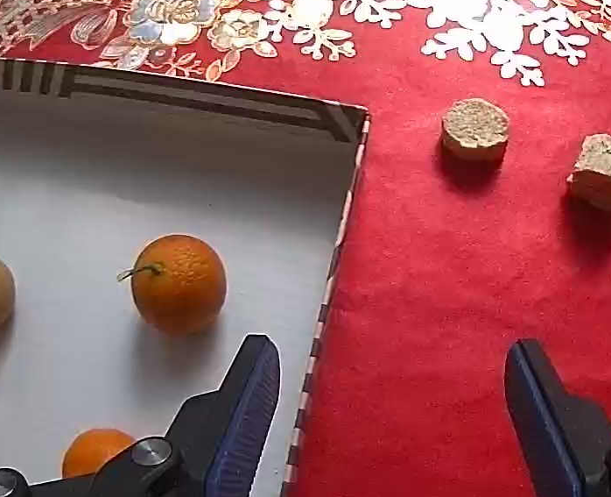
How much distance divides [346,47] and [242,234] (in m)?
0.104

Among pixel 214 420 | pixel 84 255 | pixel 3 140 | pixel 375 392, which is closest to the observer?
pixel 214 420

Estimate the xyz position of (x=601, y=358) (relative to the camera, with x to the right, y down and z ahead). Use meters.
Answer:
(0.109, 0.043, 0.176)

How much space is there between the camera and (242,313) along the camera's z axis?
0.620 feet

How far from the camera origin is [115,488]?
0.074 meters

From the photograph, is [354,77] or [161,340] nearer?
[161,340]

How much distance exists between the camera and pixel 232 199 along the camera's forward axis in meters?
0.207

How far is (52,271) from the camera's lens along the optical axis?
0.199m

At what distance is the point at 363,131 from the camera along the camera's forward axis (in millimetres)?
177

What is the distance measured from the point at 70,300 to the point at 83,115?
8.1 cm

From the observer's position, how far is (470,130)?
20.1 centimetres

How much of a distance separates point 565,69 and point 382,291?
5.77 inches

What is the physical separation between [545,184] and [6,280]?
0.218 metres

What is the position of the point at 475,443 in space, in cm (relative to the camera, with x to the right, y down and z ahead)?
(5.6, 6.7, 16.8)

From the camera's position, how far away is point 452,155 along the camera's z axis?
21.3 cm

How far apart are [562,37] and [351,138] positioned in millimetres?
138

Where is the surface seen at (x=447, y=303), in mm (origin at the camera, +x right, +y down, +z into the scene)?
(51, 20, 189)

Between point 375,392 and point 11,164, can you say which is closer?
point 375,392

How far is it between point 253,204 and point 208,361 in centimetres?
6.2

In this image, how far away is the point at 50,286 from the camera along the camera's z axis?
196 millimetres

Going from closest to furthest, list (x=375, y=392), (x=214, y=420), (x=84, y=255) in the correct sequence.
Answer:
(x=214, y=420), (x=375, y=392), (x=84, y=255)

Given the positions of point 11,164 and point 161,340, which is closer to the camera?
point 161,340

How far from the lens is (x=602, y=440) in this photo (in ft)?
0.253
